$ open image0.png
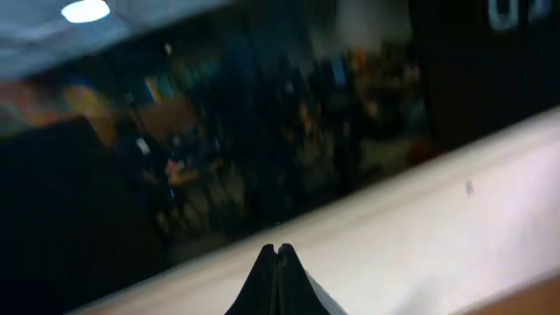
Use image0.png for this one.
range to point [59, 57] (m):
0.50
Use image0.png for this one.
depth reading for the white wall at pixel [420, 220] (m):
0.60
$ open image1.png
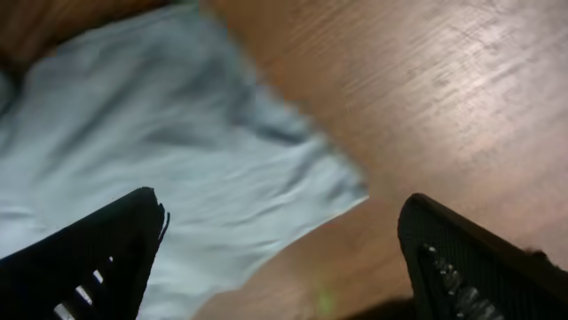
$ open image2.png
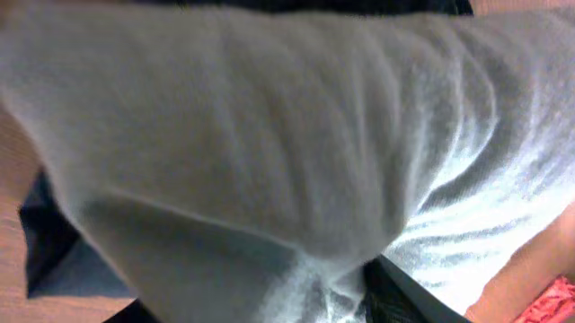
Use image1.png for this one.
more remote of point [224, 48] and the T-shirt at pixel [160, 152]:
T-shirt at pixel [160, 152]
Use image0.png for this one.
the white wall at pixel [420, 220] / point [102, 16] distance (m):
0.73
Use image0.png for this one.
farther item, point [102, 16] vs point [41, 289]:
point [41, 289]
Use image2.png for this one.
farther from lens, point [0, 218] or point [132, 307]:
point [0, 218]
